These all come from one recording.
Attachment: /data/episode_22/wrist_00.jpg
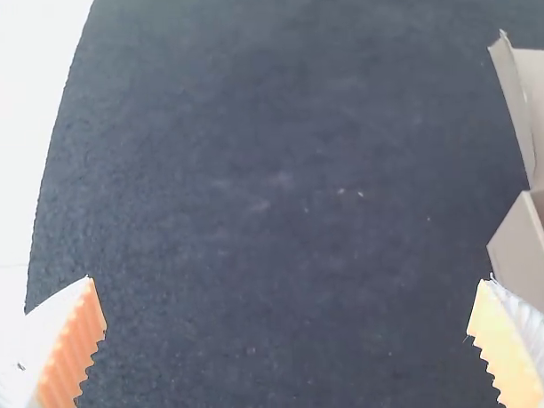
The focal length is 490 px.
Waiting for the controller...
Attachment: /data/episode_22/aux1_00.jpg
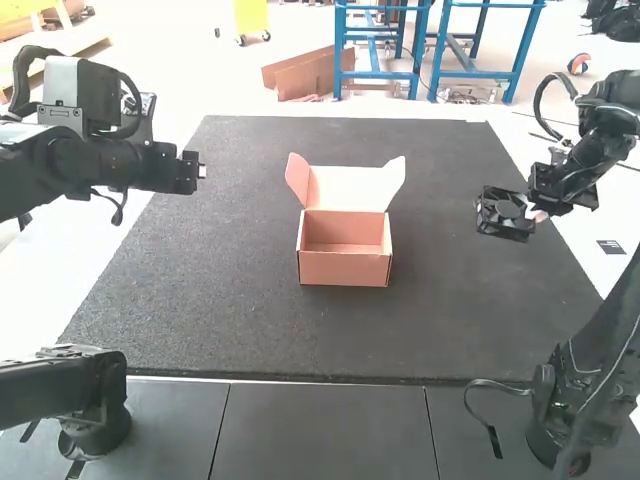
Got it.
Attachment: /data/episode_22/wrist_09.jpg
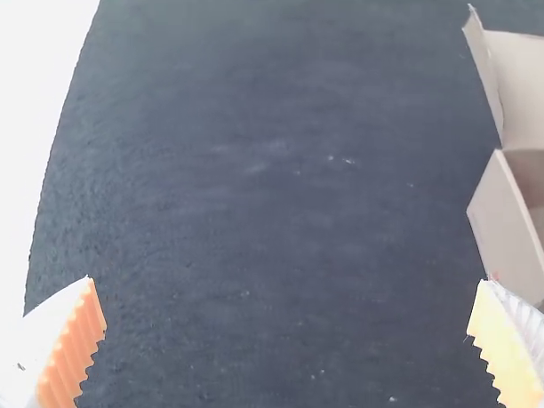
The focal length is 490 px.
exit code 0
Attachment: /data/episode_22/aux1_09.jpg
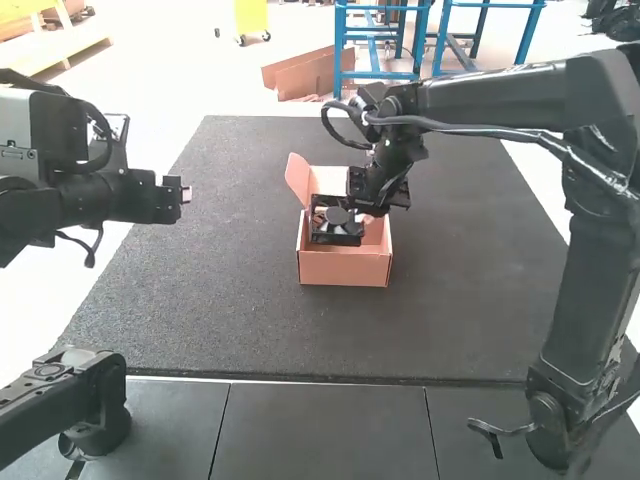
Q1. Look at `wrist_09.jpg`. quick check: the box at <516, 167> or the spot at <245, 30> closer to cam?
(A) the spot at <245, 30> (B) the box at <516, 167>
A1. (B) the box at <516, 167>

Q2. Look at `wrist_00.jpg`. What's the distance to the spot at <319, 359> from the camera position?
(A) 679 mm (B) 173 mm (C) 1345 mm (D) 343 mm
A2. (D) 343 mm

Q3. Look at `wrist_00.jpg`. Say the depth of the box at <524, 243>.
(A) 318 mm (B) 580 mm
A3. (A) 318 mm

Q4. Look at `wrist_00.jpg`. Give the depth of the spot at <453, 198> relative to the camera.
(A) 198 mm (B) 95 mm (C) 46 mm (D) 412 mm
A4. (D) 412 mm

